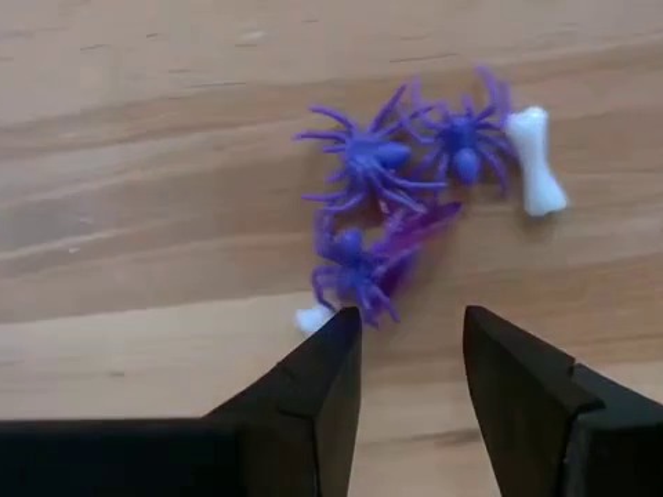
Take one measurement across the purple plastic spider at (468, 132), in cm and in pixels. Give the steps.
Actual size: about 2.0 cm
Edges: (414, 138), (501, 130)
Size in pixels = sqrt((501 - 414)^2 + (138 - 130)^2) = 87 px
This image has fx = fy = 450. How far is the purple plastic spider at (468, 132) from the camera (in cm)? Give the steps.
Depth = focal length * actual size / size in pixels = 450 * 2.0 / 87 = 10.3 cm
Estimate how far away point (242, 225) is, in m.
0.12
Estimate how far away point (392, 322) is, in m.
0.12
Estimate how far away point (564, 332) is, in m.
0.12
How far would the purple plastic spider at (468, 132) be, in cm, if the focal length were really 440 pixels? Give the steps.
Depth = focal length * actual size / size in pixels = 440 * 2.0 / 87 = 10.1 cm
